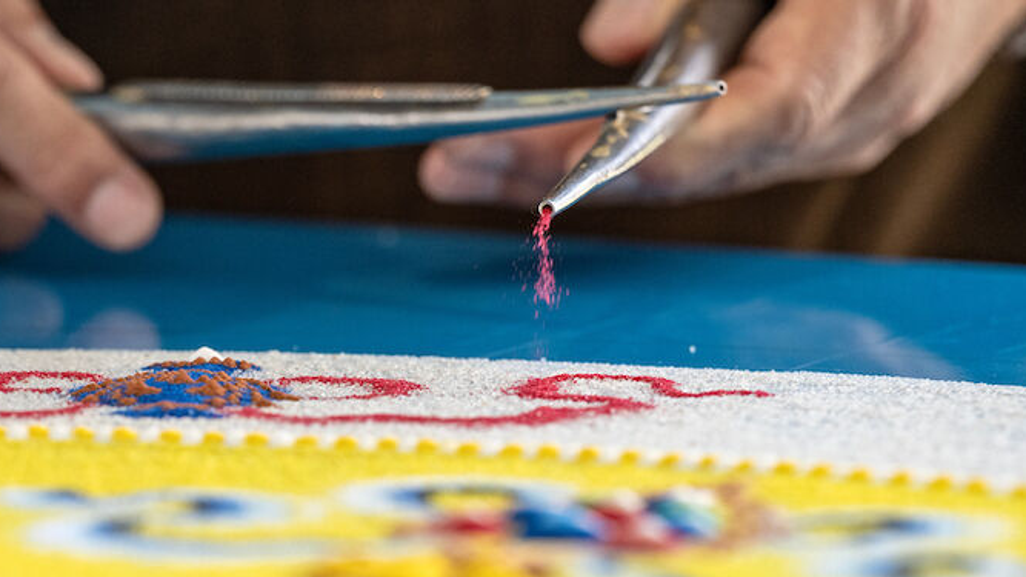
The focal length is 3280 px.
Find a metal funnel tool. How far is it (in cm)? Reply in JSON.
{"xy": [337, 113], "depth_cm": 71.1}
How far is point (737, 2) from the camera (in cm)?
76.9
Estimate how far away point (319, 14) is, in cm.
96.6
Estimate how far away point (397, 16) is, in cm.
95.7
